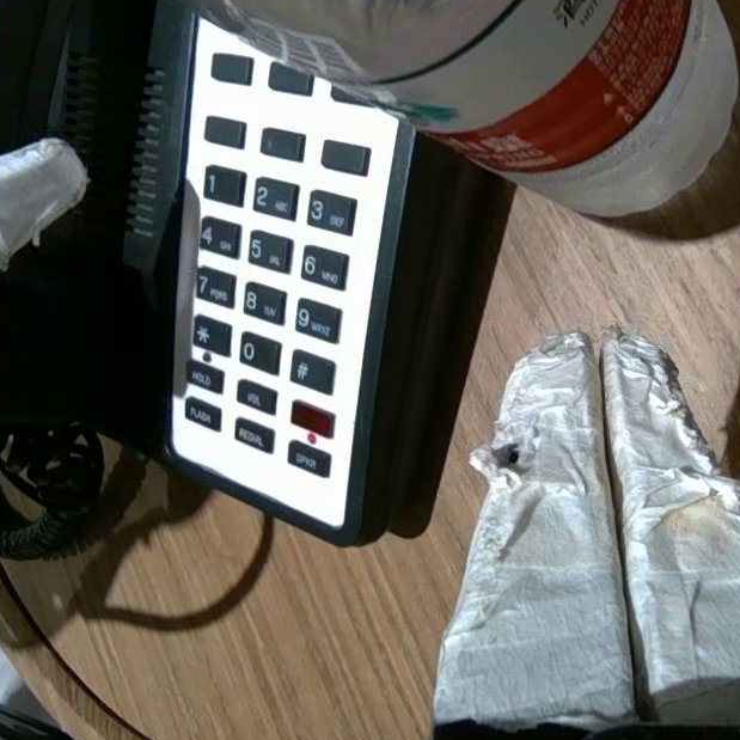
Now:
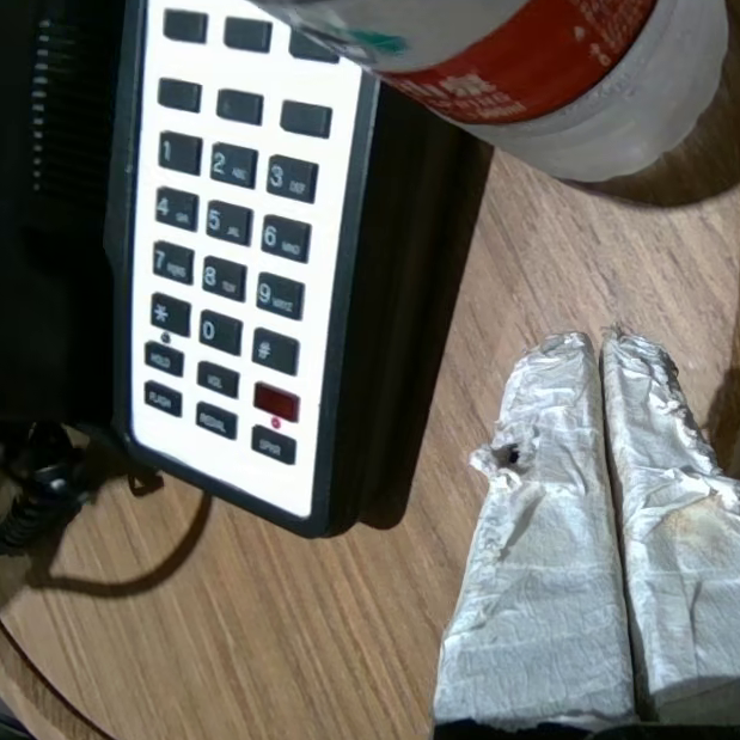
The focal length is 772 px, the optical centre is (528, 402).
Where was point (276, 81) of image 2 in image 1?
[318, 123]
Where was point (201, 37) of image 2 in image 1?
[247, 79]
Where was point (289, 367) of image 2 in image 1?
[326, 387]
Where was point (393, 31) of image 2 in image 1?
[447, 104]
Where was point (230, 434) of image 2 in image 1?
[267, 448]
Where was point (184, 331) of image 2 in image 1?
[225, 351]
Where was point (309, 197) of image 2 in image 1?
[347, 230]
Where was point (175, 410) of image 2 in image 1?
[214, 425]
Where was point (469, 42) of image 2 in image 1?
[512, 111]
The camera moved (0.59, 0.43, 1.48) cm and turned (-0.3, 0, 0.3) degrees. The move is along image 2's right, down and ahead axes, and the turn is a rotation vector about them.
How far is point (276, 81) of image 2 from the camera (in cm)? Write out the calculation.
Same point in image 1: (318, 123)
Lens distortion: small
With the camera's turn undone = (318, 123) rotated by (0.3, 0, -0.3) degrees = (316, 120)
Shift in x = 316 − 276 = 40 px
Pixels from centre = 316 − 528 = -212 px
Depth = (focal length × move right − pixels from centre × move ahead) ÷ shift = (772 × 0.59 − (-212) × 1.48) ÷ 40 = (455.48 − (-313.76)) ÷ 40 = 769.24 ÷ 40 = 19.2 cm
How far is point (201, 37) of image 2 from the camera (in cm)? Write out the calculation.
Same point in image 1: (247, 79)
Lens distortion: small
With the camera's turn undone = (247, 79) rotated by (0.3, 0, -0.3) degrees = (245, 76)
Shift in x = 245 − 201 = 44 px
Pixels from centre = 245 − 528 = -283 px
Depth = (focal length × move right − pixels from centre × move ahead) ÷ shift = (772 × 0.59 − (-283) × 1.48) ÷ 44 = (455.48 − (-418.84)) ÷ 44 = 874.32 ÷ 44 = 19.9 cm
